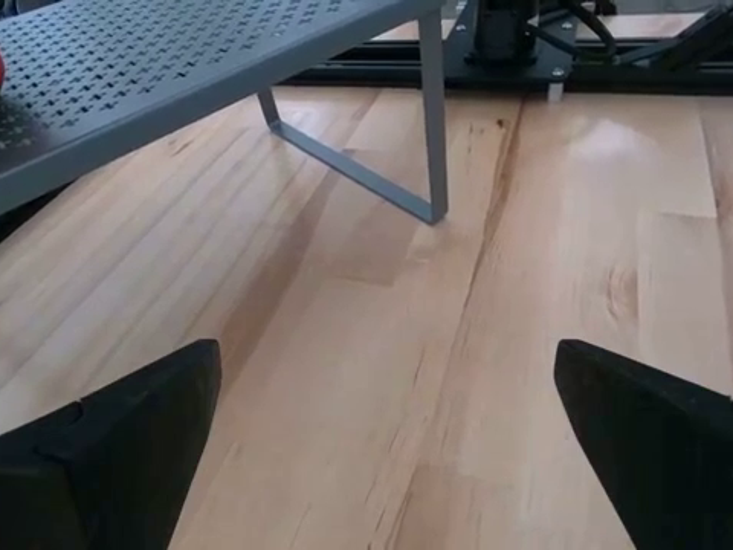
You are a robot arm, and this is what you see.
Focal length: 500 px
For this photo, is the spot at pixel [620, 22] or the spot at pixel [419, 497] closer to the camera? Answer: The spot at pixel [419, 497]
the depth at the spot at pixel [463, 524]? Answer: Around 21.0 centimeters
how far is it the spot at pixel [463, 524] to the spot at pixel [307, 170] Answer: Around 30.0 centimeters
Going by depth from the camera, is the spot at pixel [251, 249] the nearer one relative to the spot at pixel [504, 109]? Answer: Yes
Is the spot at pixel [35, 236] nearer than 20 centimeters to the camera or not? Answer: No
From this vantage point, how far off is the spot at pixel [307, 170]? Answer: Around 41.9 centimeters
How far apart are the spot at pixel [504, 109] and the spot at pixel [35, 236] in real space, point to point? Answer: Around 42.1 centimeters
